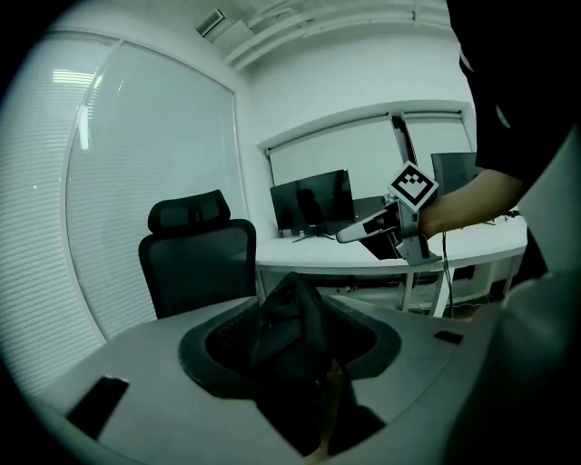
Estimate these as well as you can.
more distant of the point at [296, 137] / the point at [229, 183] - The point at [296, 137].
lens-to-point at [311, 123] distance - 44.5 inches.
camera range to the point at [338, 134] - 46.0 inches.
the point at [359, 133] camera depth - 42.6 inches.
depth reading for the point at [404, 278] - 51.2 inches.
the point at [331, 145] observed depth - 47.9 inches.
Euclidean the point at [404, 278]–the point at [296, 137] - 80.4 inches.
